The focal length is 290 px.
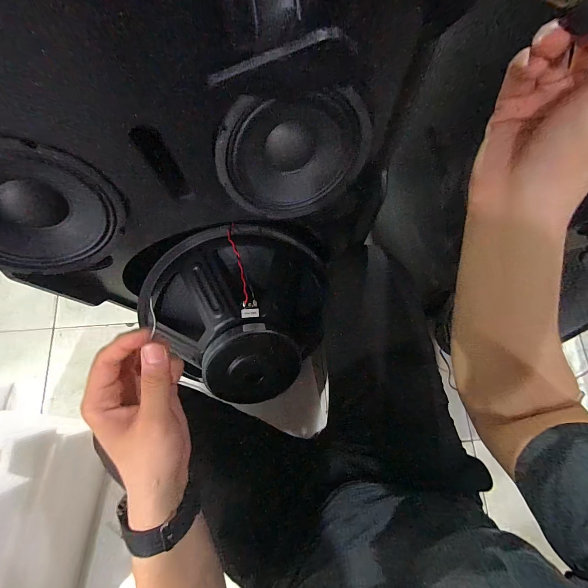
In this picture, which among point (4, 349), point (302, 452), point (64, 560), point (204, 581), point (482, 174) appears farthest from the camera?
point (4, 349)

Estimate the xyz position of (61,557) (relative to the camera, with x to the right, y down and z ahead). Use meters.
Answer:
(-0.529, 0.598, 0.647)

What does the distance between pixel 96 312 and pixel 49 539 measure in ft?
1.805

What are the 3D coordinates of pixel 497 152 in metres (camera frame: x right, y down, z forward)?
(0.137, -0.095, 0.192)

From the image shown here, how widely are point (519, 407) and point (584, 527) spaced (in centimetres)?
9.5

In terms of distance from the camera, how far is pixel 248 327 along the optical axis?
0.505 m

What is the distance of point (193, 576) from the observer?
0.264 m

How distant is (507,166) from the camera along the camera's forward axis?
0.184 m

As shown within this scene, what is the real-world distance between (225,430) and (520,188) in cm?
56.2

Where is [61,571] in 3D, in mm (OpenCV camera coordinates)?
(-527, 630, 647)

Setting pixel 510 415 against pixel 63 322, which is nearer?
pixel 510 415

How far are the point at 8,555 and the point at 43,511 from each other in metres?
0.089

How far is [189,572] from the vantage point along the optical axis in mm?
262

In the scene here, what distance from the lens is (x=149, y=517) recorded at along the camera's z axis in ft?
0.747

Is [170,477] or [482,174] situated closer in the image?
[482,174]

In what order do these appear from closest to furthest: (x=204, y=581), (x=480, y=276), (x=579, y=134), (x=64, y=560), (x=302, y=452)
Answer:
(x=579, y=134)
(x=480, y=276)
(x=204, y=581)
(x=302, y=452)
(x=64, y=560)

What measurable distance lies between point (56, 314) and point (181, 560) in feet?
2.878

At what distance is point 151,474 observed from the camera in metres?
0.223

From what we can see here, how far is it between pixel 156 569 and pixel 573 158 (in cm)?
42.5

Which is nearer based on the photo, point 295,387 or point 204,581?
point 204,581

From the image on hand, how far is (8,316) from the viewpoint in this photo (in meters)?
0.824

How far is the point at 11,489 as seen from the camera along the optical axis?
1.475ft

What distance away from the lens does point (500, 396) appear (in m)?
0.272
